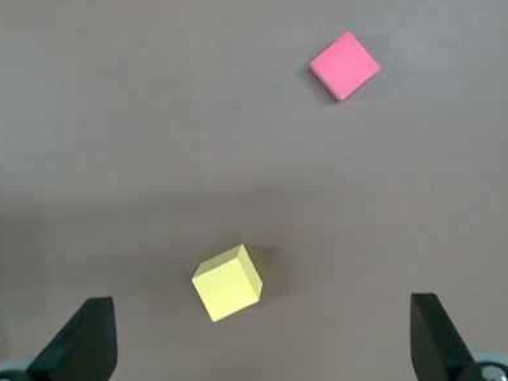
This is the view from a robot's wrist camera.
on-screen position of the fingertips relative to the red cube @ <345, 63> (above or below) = below
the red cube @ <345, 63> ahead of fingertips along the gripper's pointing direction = 17.2 in
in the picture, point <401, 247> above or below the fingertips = above
